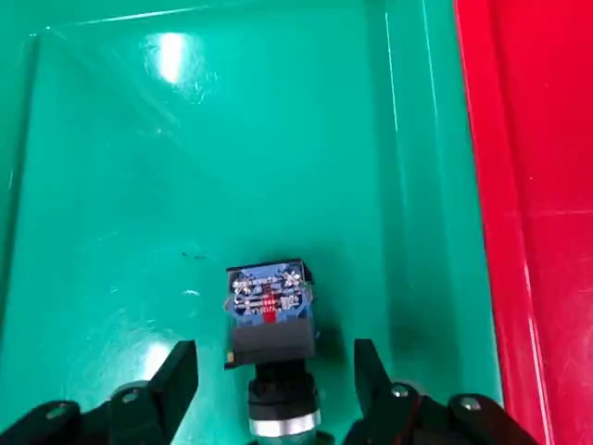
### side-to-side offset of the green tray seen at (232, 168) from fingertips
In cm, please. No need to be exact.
3 cm to the left

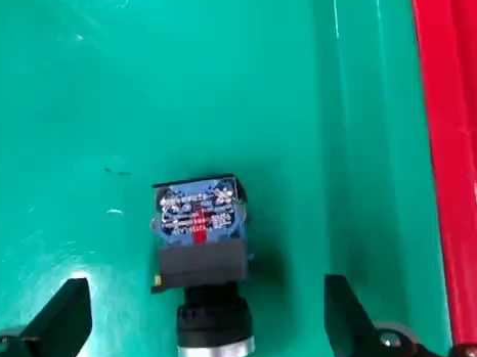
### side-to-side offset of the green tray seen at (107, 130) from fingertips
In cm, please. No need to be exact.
5 cm to the left

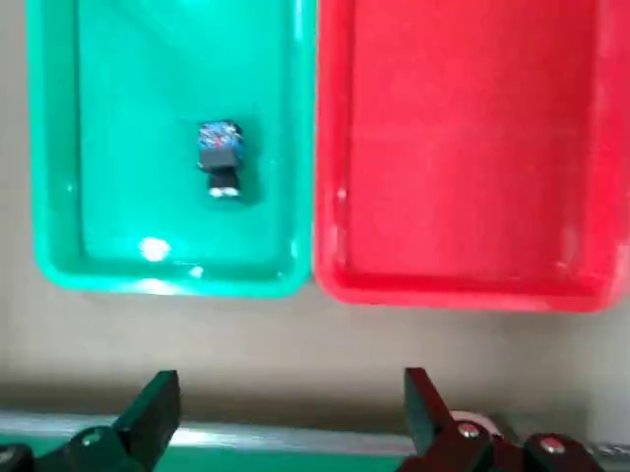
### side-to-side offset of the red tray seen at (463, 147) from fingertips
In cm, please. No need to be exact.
14 cm to the right

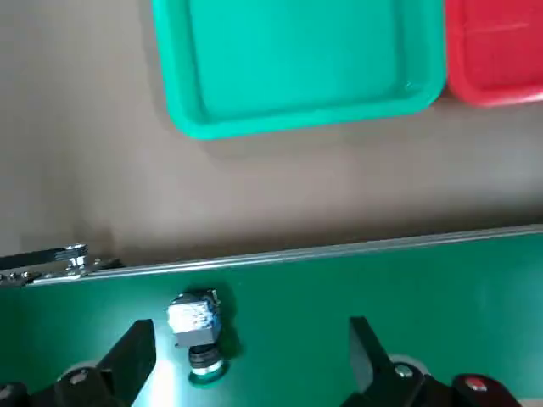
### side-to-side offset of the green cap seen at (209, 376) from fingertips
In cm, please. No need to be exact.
5 cm to the left

